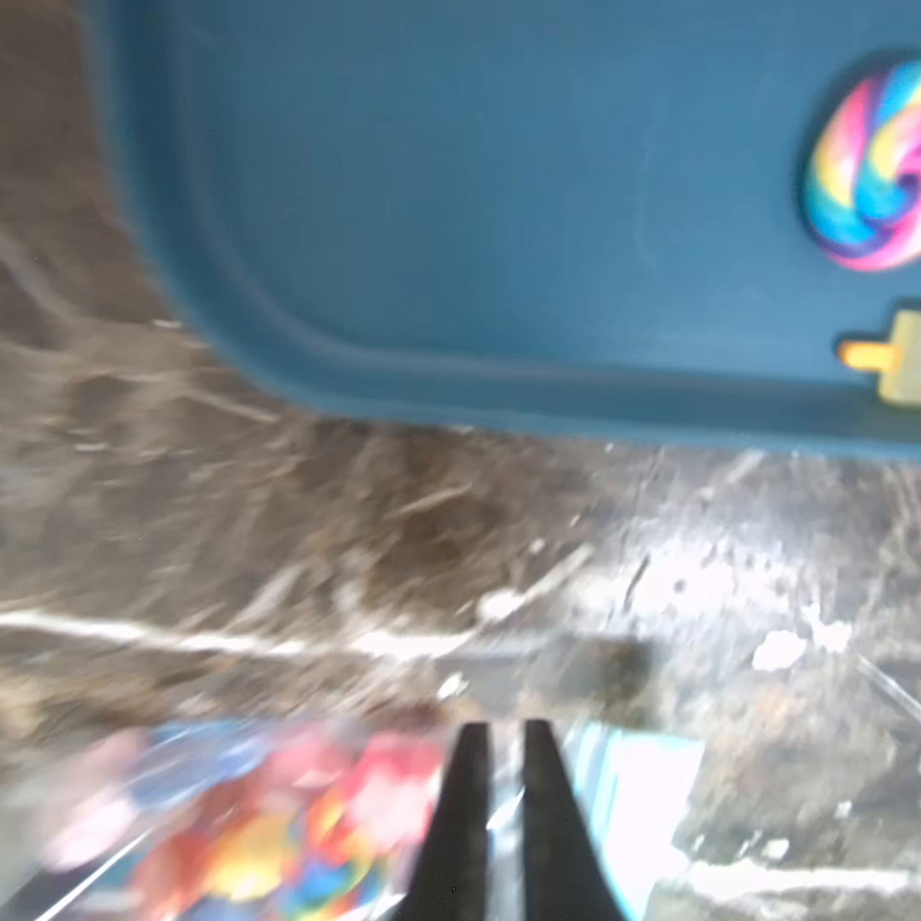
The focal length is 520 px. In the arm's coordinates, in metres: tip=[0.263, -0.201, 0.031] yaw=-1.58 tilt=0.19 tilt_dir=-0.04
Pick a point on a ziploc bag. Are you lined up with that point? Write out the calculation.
Ziploc bag: at (220, 820)
Where the gripper would land: (501, 669)
Error right in the picture: about -0.062 m
Error up in the picture: about -0.026 m
Picture right, in the arm's axes = (cos(yaw), sin(yaw)) = (cos(-1.58), sin(-1.58)) = (-0.009, -1.000)
Picture up, in the arm's axes = (-sin(yaw), cos(yaw)) = (1.000, -0.009)
Move = error right * picture right + error up * picture up = -0.062 * (-0.009, -1.000) + (-0.026) * (1.000, -0.009) = (-0.025, 0.062) m
New position = tip + move = (0.263, -0.201) + (-0.025, 0.062) = (0.238, -0.139) m
Distance to move = sqrt((-0.025)^2 + 0.062^2) = 0.067 m
Lined up (within 0.02 m)? 0.067 >= 0.02, so no
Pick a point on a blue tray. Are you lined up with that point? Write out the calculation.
Blue tray: at (466, 212)
Where the gripper would land: (501, 669)
Error right in the picture: about -0.006 m
Error up in the picture: about 0.089 m
Picture right, in the arm's axes = (cos(yaw), sin(yaw)) = (cos(-1.58), sin(-1.58)) = (-0.009, -1.000)
Picture up, in the arm's axes = (-sin(yaw), cos(yaw)) = (1.000, -0.009)
Move = error right * picture right + error up * picture up = -0.006 * (-0.009, -1.000) + 0.089 * (1.000, -0.009) = (0.089, 0.005) m
New position = tip + move = (0.263, -0.201) + (0.089, 0.005) = (0.352, -0.196) m
Distance to move = sqrt(0.089^2 + 0.005^2) = 0.089 m
Lined up (within 0.02 m)? 0.089 >= 0.02, so no
